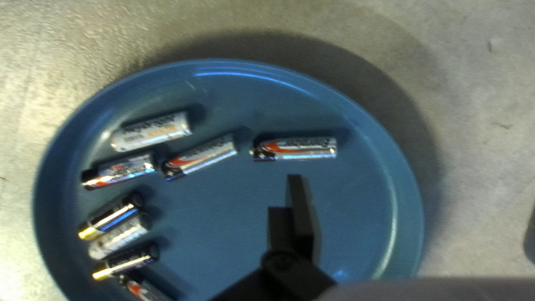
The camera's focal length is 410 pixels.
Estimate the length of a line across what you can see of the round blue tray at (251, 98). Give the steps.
True size ≈ 23.6 cm
Edges: (40, 248), (390, 137)
Apparent size = √((390 − 40)² + (248 − 137)²) = 367 px
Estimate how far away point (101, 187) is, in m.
0.271
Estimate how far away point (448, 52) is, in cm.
22.1
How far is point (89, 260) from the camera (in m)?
0.298
